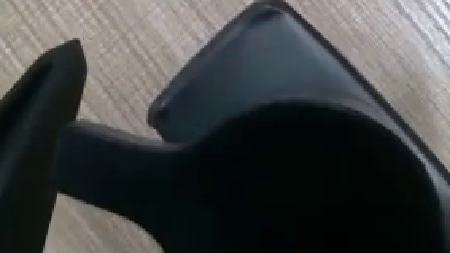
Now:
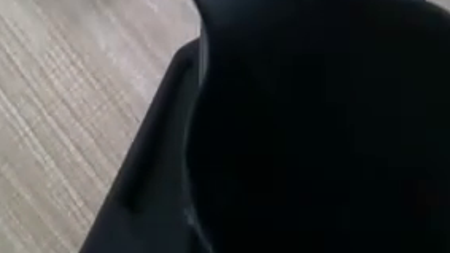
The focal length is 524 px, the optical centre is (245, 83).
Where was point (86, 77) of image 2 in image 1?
[93, 10]
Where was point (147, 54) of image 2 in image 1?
out of view
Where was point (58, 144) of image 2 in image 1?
hidden
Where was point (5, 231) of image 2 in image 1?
hidden
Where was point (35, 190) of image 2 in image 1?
hidden
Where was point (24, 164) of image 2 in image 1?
hidden
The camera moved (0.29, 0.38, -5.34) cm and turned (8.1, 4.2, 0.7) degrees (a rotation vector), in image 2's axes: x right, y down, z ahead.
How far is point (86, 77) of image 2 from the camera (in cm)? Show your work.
Match in image 1: (93, 10)
Lens distortion: small
With the camera's turn undone = (93, 10) rotated by (-8.1, -4.2, -0.7) degrees = (52, 86)
Shift in x = 52 - 86 = -34 px
Pixels from centre = 52 - 245 = -193 px
Depth = (focal length * move right - pixels from centre * move ahead) / shift = (524 * 0.29 - (-193) * (-5.34)) / (-34) = (151.96 - 1030.62) / (-34) = -878.66 / (-34) = 25.8 cm
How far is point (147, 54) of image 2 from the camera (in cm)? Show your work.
Match in image 1: out of view, so can't triangulate
Depth ~ 25.0 cm
